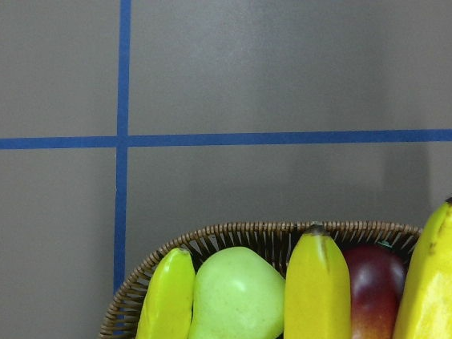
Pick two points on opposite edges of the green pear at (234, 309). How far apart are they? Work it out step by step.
True size ~ 6.2 cm
Edge pixels: (193, 304), (283, 316)
Apparent size = sqrt((283 - 193)**2 + (316 - 304)**2) = 91 px
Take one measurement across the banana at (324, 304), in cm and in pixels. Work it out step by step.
True size ~ 3.8 cm
Edge pixels: (284, 304), (349, 305)
Apparent size = sqrt((349 - 284)**2 + (305 - 304)**2) = 65 px
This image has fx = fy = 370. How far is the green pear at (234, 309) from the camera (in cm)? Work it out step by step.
Depth = focal length * true size / apparent size = 370 * 6.2 / 91 = 25.2 cm
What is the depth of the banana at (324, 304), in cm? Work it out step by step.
Depth = focal length * true size / apparent size = 370 * 3.8 / 65 = 21.6 cm
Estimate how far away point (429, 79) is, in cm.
30.7
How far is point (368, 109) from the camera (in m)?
0.31
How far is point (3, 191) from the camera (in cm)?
33.6
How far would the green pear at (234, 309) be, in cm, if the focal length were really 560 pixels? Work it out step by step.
Depth = focal length * true size / apparent size = 560 * 6.2 / 91 = 38.2 cm
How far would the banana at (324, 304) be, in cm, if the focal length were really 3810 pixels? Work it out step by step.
Depth = focal length * true size / apparent size = 3810 * 3.8 / 65 = 222.7 cm
